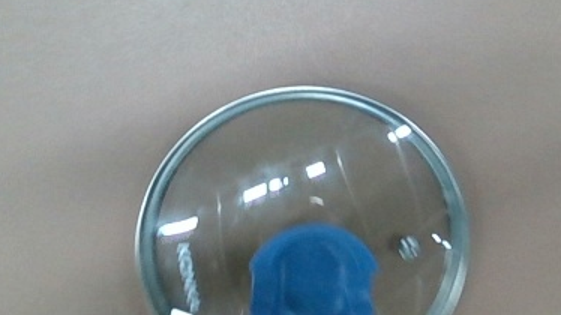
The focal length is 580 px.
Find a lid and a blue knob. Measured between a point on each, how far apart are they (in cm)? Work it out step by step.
Lid: pixel (303, 245), depth ~ 24.7 cm
Blue knob: pixel (312, 288), depth ~ 25.2 cm
Offset across the image ~ 2.0 cm
Depth offset = 25.2 - 24.7 = 0.5 cm
Distance = sqrt(offset across the image**2 + depth offset**2) = sqrt(2.0**2 + 0.5**2) = 2.1 cm
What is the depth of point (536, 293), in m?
0.32
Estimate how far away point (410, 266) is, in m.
0.31
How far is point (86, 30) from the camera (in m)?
0.27
